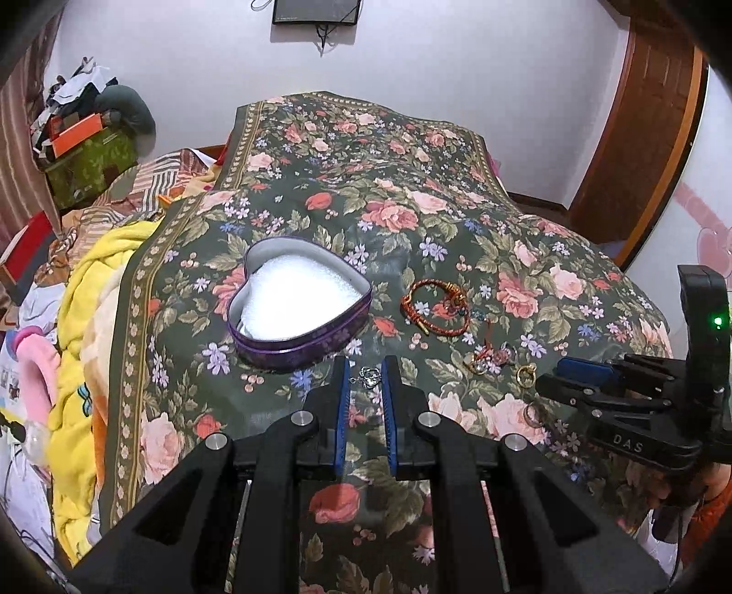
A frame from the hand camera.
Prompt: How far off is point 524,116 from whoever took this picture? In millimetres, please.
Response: 1312 mm.

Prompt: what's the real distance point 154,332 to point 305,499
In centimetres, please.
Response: 16.5 cm.

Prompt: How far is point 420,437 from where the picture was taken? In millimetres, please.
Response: 72 mm.

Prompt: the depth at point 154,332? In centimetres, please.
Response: 17.2 cm.

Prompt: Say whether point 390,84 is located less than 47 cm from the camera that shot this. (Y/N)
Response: N.

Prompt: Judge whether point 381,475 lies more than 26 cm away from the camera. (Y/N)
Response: N.

